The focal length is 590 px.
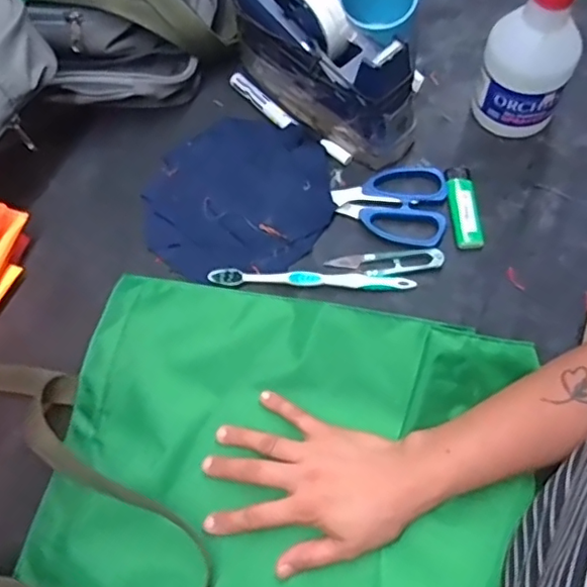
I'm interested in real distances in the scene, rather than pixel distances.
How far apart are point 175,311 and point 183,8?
0.29 metres

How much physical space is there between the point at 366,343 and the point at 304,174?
0.17 meters

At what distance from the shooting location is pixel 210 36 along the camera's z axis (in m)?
0.57

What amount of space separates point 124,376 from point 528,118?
0.42 meters

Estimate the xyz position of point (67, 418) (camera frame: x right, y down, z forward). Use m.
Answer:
(-0.186, 0.103, 0.492)

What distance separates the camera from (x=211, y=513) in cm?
45.4

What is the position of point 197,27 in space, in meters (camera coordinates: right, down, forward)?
(-0.092, -0.257, 0.563)

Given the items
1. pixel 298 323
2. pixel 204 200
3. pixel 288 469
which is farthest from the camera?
pixel 204 200

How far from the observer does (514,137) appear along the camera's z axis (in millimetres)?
563

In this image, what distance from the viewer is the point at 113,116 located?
0.60 m

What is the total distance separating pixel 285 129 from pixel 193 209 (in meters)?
0.12

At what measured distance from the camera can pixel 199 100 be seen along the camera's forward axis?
0.61 meters

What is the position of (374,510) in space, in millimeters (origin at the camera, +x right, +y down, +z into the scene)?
(57, 152, 415)

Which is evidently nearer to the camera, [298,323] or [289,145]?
[298,323]

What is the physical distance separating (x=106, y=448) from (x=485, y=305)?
33.3 cm

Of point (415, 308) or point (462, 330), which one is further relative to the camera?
point (415, 308)

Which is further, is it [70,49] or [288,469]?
[70,49]

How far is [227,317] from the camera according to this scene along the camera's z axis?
49.7 centimetres

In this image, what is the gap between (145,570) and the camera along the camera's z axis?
438mm

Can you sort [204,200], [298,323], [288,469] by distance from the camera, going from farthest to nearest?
[204,200], [298,323], [288,469]

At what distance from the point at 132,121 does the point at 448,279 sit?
0.36 meters

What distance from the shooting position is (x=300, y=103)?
568 millimetres

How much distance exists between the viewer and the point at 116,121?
605 millimetres
